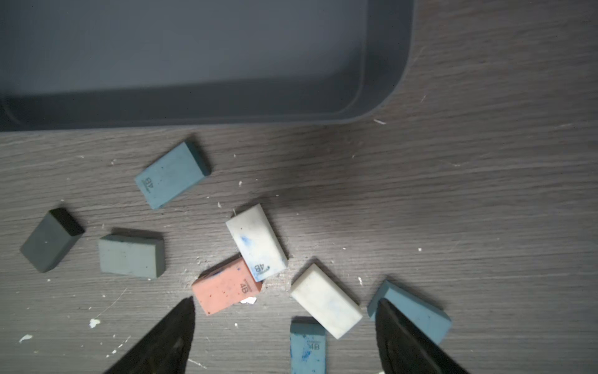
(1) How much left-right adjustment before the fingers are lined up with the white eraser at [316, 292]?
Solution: 17 millimetres to the right
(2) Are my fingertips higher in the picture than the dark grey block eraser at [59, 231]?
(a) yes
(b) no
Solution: b
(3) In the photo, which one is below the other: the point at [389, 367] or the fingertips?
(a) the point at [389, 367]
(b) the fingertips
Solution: a
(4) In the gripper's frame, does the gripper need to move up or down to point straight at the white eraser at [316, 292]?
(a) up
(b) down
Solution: b
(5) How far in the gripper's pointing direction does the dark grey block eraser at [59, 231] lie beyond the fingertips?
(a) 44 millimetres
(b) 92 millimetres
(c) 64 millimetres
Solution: c
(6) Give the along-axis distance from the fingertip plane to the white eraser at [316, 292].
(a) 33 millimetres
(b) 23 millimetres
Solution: a
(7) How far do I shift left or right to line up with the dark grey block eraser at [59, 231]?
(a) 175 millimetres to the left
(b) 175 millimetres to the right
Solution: a
